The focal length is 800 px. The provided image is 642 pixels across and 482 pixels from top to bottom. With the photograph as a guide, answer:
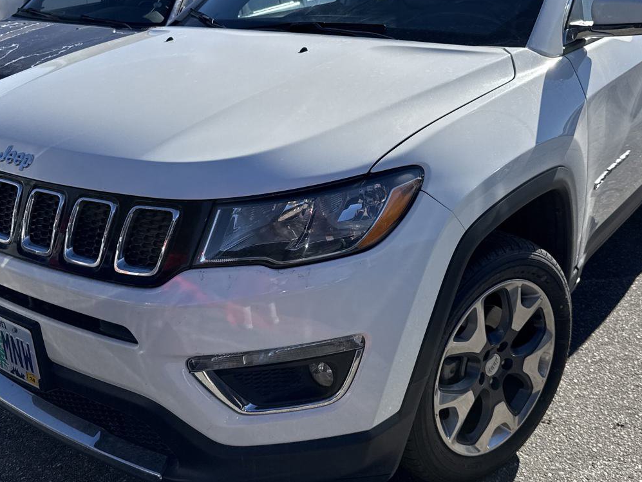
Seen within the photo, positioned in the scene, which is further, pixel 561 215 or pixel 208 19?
pixel 208 19

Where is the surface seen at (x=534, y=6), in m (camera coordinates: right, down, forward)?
(0.74, -0.81, 2.68)

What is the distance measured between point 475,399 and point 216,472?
0.85 metres

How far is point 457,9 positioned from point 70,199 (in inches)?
61.7

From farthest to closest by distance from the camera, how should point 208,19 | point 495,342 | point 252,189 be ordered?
point 208,19, point 495,342, point 252,189

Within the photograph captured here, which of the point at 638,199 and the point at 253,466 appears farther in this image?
the point at 638,199

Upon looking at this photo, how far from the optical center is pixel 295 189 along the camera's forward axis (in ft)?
6.13

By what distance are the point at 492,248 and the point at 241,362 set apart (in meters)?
0.84

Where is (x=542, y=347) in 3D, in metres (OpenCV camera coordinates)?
(0.71, 0.34, 2.55)

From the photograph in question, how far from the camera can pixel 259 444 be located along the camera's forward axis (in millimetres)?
1942

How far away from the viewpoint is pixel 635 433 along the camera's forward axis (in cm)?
277

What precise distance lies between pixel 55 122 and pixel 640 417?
2.22m

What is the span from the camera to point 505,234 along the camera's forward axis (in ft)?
7.84

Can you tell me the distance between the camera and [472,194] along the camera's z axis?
206 cm

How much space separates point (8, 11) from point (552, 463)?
25.2ft

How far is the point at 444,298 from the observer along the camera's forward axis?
2.03 meters

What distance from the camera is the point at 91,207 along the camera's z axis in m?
1.99

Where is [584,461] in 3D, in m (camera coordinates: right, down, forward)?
(0.87, 0.73, 2.64)

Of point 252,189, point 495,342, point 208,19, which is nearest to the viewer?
point 252,189

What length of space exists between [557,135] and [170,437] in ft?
4.75

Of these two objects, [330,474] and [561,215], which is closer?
[330,474]

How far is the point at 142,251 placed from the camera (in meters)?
1.92

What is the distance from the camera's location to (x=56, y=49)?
202 inches
